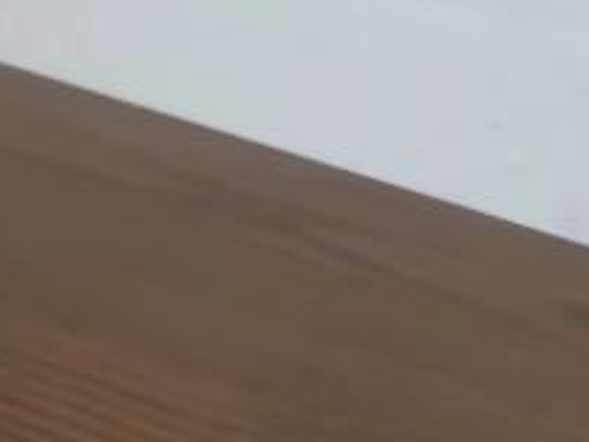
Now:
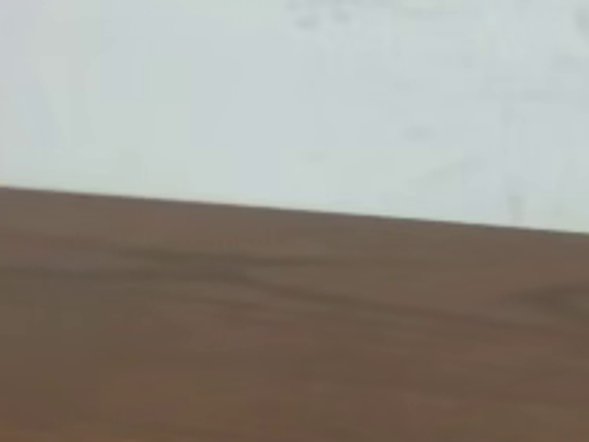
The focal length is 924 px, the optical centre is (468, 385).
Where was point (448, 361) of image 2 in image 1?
[484, 357]
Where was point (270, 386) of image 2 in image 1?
[306, 343]
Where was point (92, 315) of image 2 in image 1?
[140, 233]
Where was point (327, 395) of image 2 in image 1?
[360, 364]
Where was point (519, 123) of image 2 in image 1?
out of view
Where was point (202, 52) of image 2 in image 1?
out of view
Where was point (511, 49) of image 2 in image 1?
out of view
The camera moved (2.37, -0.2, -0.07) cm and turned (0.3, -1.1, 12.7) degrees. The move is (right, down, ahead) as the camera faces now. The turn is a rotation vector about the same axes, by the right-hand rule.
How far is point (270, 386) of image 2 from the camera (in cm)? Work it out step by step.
In image 1: (306, 343)
Lens distortion: small
Without the rotation = (306, 343) rotated by (-0.3, 1.1, -12.7) degrees = (319, 382)
Parallax in x = 319 - 270 = 49 px
Pixels from centre = 319 - 468 = -149 px
Depth = (focal length * move right - pixels from centre * move ahead) / parallax = (924 * 2.37 - (-149) * (-0.07)) / 49 = (2189.88 - 10.43) / 49 = 2179.45 / 49 = 44.5 cm
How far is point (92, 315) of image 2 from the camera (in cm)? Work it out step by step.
In image 1: (140, 233)
Lens distortion: small
Without the rotation = (140, 233) rotated by (-0.3, 1.1, -12.7) degrees = (135, 312)
Parallax in x = 135 - 92 = 43 px
Pixels from centre = 135 - 468 = -333 px
Depth = (focal length * move right - pixels from centre * move ahead) / parallax = (924 * 2.37 - (-333) * (-0.07)) / 43 = (2189.88 - 23.31) / 43 = 2166.57 / 43 = 50.4 cm
